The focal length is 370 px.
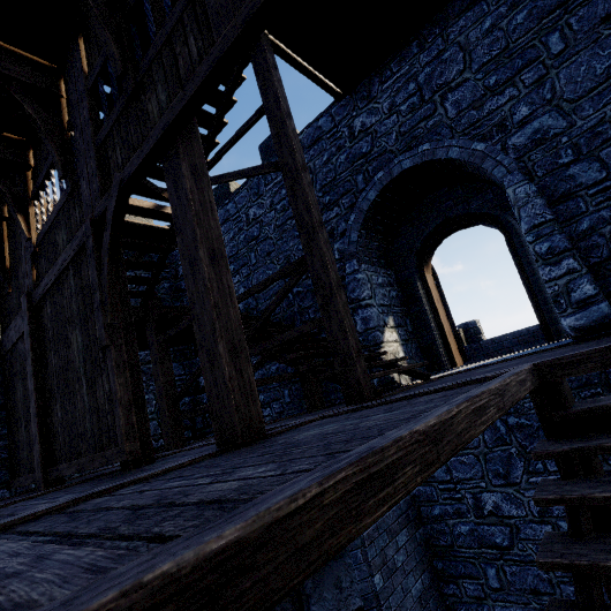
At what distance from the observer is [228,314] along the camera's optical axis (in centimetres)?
339

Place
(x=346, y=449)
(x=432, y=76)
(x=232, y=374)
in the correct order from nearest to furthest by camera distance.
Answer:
(x=346, y=449) < (x=232, y=374) < (x=432, y=76)

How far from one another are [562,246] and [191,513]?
18.0ft

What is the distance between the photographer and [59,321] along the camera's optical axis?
18.8ft

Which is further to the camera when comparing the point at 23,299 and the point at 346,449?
the point at 23,299

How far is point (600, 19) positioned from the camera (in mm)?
4744

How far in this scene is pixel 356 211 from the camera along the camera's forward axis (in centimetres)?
721

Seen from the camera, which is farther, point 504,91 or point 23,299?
point 23,299

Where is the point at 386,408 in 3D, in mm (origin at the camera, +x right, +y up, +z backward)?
(631, -794, -2806)

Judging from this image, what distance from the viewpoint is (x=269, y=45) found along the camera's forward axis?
5.88 m

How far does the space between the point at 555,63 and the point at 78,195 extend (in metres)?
6.93

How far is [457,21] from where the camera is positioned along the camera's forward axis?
6.04 metres

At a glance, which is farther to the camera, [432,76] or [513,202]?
[432,76]

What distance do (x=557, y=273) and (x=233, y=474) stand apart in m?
5.05

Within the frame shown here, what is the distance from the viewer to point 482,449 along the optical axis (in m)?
5.64

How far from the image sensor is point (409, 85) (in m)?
6.61

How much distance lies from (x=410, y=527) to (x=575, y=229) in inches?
207

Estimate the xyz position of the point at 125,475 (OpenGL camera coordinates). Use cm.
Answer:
(-177, -168, -373)

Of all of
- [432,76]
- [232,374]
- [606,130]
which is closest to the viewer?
[232,374]

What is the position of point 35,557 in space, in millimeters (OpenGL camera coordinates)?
(-629, -588, -892)

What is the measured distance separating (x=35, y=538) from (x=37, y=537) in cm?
1

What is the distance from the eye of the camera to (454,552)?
5.89m

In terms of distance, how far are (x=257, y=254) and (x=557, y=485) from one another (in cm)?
798
